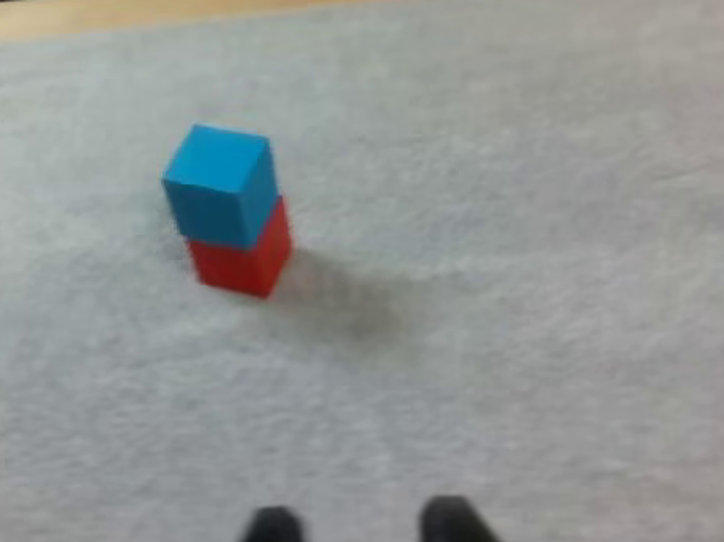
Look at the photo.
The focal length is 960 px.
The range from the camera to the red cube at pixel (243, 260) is 463 mm.
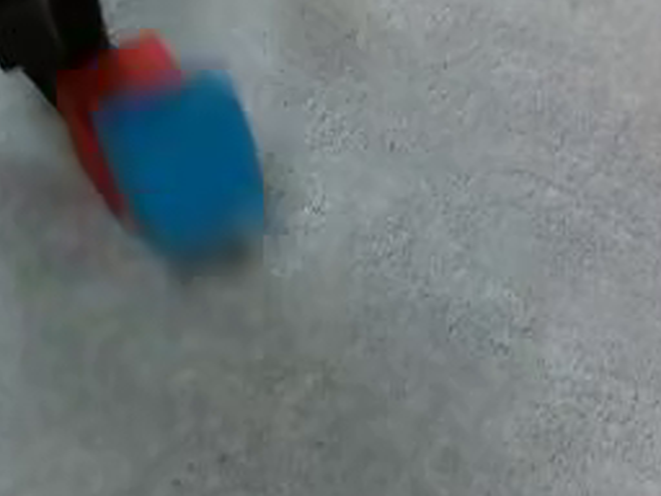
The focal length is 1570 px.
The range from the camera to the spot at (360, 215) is 533 mm.
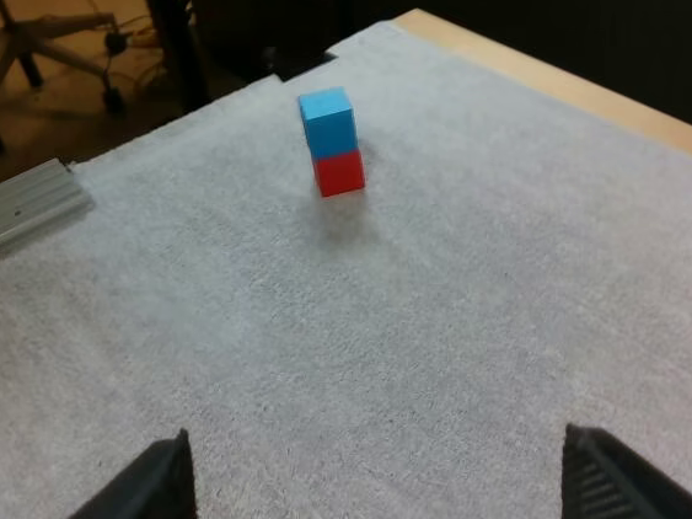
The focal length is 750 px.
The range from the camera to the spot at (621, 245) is 570 mm.
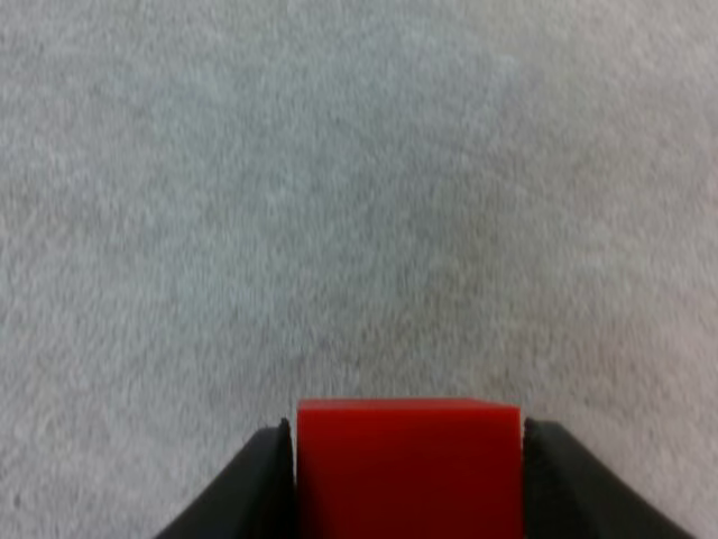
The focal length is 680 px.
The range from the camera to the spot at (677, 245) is 297 mm.
